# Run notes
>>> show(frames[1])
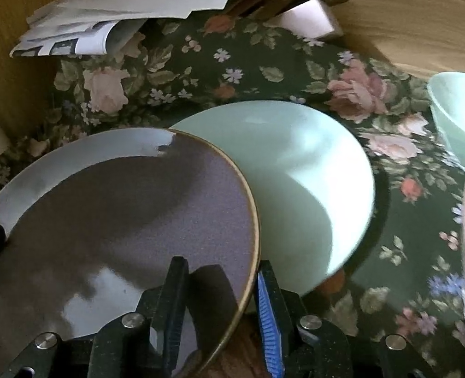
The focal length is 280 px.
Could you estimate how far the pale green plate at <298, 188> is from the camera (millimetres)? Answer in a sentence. The distance from the camera to the pale green plate at <298, 188> is 195 mm.
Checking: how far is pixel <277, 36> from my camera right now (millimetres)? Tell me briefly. The camera is separated from pixel <277, 36> by 200 mm.
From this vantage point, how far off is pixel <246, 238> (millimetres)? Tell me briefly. The depth at pixel <246, 238> is 124 mm.
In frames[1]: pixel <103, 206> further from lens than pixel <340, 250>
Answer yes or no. Yes.
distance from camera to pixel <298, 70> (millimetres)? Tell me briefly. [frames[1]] Pixel <298, 70> lies at roughly 211 mm from the camera.
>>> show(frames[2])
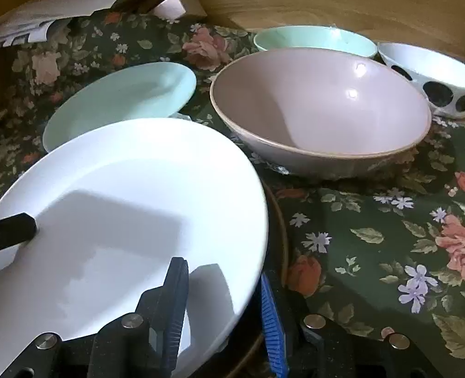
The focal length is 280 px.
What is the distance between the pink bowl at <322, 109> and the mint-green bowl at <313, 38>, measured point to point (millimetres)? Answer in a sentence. The vector from the pink bowl at <322, 109> to the mint-green bowl at <313, 38> has a length of 174 mm.
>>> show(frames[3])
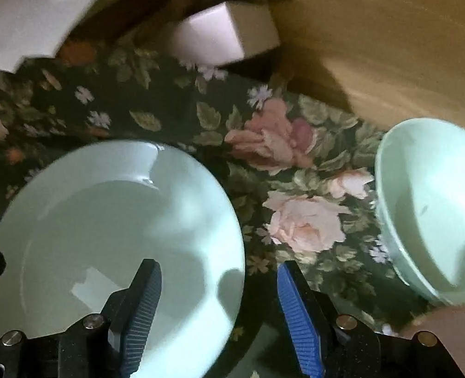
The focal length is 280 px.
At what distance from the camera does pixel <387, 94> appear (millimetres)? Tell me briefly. The camera's distance to pixel <387, 94> comes out to 189 mm.
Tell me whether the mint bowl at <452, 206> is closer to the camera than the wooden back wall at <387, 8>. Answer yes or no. No.
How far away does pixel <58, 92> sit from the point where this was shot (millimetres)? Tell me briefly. In camera coordinates, pixel <58, 92> has a depth of 146 mm.
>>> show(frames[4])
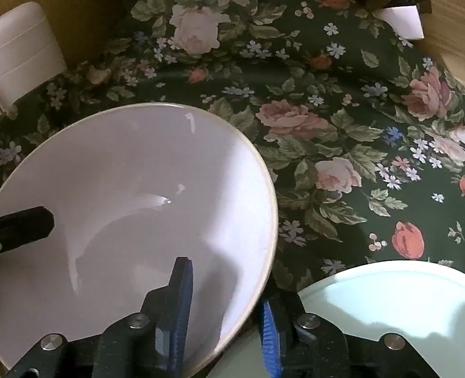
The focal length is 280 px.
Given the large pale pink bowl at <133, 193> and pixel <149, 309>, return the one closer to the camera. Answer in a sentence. Depth-wise, of the large pale pink bowl at <133, 193> and pixel <149, 309>, the nearer is pixel <149, 309>.
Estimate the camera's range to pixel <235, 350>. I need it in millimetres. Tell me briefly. Along the camera's viewing axis, pixel <235, 350> is 98 mm out.
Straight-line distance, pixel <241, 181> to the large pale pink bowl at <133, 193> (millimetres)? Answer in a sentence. A straight line from pixel <241, 181> to the large pale pink bowl at <133, 193> would be 76 mm long.
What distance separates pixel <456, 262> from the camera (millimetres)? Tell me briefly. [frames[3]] Pixel <456, 262> is at a depth of 157 mm.
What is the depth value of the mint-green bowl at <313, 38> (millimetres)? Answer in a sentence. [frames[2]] The depth at the mint-green bowl at <313, 38> is 342 mm.
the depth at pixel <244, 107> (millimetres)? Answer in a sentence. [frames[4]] The estimated depth of pixel <244, 107> from the camera is 246 mm.
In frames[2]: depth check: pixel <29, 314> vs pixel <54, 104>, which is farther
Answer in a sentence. Comparing how far pixel <29, 314> and pixel <54, 104> are from the camera, the farther is pixel <54, 104>.
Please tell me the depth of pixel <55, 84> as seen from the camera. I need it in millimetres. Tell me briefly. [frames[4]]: The distance between the lens and pixel <55, 84> is 216 mm.
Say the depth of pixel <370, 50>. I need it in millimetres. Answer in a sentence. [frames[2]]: From the look of it, pixel <370, 50> is 274 mm from the camera.
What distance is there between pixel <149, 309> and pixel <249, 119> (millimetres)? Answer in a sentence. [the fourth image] The vector from pixel <149, 309> to pixel <249, 119> has a length of 187 mm.
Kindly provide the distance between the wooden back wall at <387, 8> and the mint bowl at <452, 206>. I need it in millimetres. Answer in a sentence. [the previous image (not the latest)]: As the crow flies, the wooden back wall at <387, 8> to the mint bowl at <452, 206> is 154 mm.
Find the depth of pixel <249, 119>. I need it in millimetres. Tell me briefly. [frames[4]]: Looking through the camera, pixel <249, 119> is about 236 mm away.
